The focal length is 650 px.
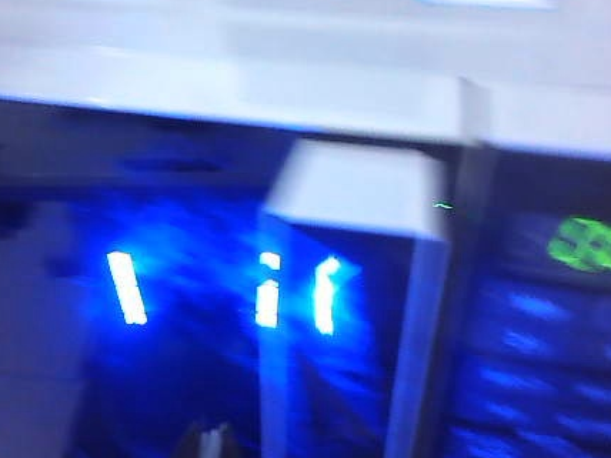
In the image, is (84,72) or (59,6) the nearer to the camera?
(84,72)

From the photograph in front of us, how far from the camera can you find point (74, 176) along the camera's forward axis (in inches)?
7.64

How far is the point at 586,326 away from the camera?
0.190 metres

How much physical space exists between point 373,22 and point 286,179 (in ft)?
0.290

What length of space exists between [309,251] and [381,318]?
2.5 cm

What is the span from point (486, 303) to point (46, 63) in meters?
0.149

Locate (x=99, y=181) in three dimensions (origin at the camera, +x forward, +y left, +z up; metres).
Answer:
(0.194, 0.063, 0.014)

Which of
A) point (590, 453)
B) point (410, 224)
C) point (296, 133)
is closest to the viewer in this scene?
point (410, 224)

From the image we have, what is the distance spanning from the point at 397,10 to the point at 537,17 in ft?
0.152

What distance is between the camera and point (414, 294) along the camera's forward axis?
5.96 inches

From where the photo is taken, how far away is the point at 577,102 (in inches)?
6.85

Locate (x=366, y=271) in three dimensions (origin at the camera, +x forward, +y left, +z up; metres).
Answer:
(0.149, -0.014, -0.010)

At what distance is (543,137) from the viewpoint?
0.160 m

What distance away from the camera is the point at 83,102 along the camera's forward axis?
6.93 inches

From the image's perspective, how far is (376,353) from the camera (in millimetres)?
165

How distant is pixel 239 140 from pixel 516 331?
0.323ft

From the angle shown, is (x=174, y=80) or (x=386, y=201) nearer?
(x=386, y=201)

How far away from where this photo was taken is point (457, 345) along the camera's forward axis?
20.5 cm

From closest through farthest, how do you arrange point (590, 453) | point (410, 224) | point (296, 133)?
point (410, 224) → point (296, 133) → point (590, 453)

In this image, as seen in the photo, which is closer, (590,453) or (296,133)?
(296,133)

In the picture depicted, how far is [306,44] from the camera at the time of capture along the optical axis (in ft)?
0.663

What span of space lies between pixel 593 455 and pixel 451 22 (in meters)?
0.149

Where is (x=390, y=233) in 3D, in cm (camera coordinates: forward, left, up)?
(14.2, -1.8, -0.1)
